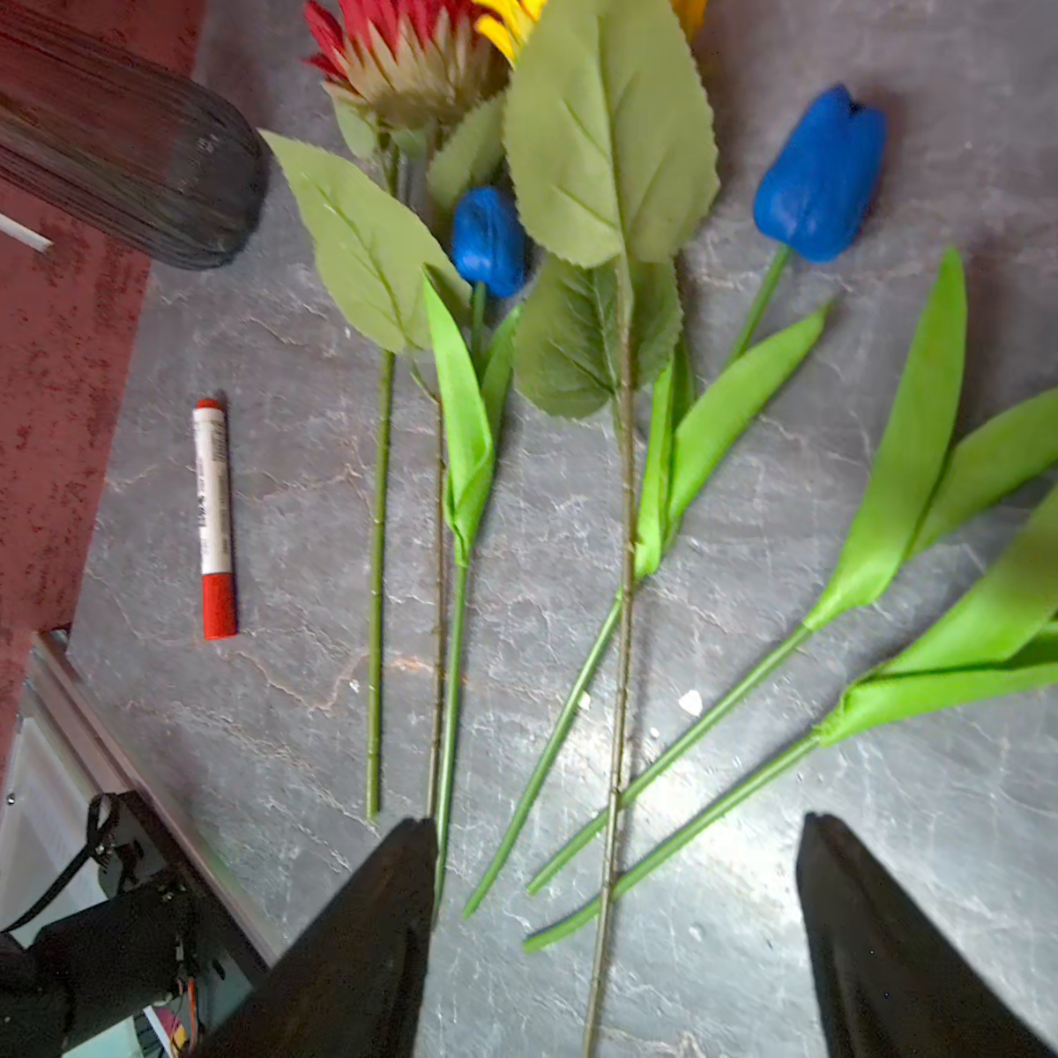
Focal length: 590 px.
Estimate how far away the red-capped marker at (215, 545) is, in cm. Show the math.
Physical size ≈ 14.2 cm
Edges: (208, 399), (220, 639)
Apparent size = √((220 - 208)² + (639 - 399)²) = 240 px
Distance from the camera = focal length × physical size / apparent size = 590 × 14.2 / 240 = 34.9 cm
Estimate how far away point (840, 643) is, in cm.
19.9
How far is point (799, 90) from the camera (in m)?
0.215
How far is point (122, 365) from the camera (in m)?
0.520
